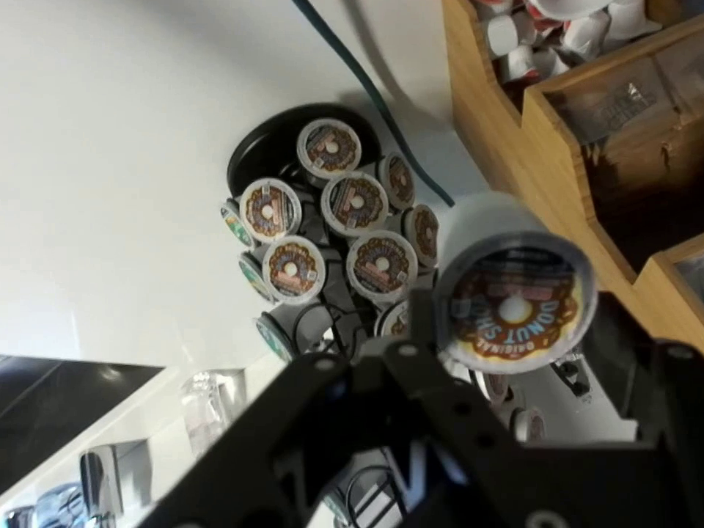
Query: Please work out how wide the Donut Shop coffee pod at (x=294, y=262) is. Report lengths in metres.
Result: 0.047
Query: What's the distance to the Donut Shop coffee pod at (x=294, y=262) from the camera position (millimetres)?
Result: 391
